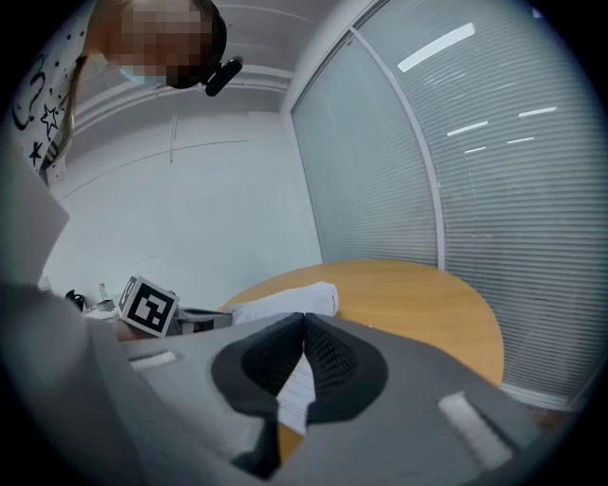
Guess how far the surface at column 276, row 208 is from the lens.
1.562 metres.
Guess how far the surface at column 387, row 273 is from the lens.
0.606 metres.
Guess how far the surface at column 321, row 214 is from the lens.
1.394 metres.
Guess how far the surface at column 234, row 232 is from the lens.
1.381 metres.
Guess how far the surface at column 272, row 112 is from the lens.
1.581 metres.
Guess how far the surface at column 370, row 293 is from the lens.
0.482 metres.
